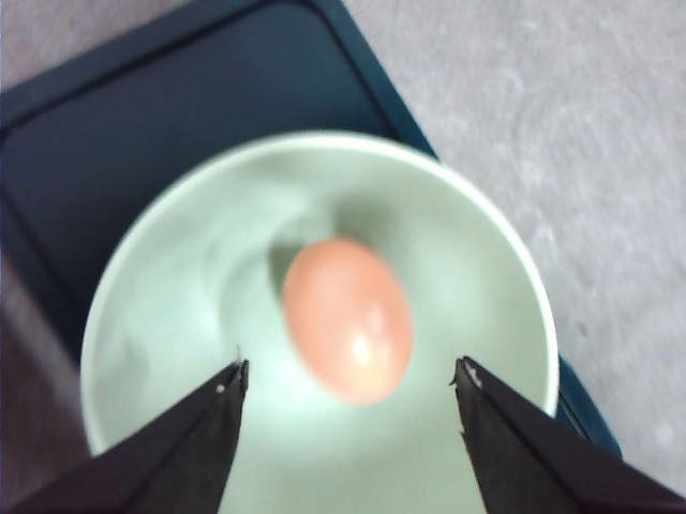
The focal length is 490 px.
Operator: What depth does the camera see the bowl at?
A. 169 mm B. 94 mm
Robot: A
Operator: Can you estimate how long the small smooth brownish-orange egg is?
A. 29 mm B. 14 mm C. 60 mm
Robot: C
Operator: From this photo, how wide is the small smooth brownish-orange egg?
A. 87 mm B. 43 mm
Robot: B
